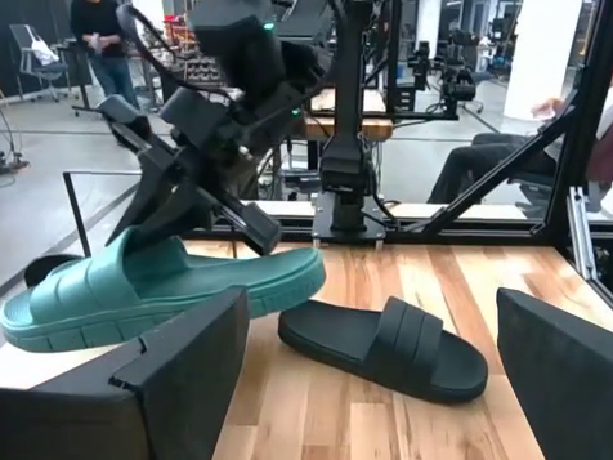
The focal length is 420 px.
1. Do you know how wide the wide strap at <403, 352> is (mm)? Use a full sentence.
The wide strap at <403, 352> has a width of 65 millimetres.
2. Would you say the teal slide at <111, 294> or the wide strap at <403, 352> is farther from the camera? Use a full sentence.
Ranking the teal slide at <111, 294> and the wide strap at <403, 352> by depth, the farther comes out as the wide strap.
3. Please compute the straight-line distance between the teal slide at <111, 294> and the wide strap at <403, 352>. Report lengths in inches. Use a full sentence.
Between the teal slide at <111, 294> and the wide strap at <403, 352>, the distance is 10.7 inches.
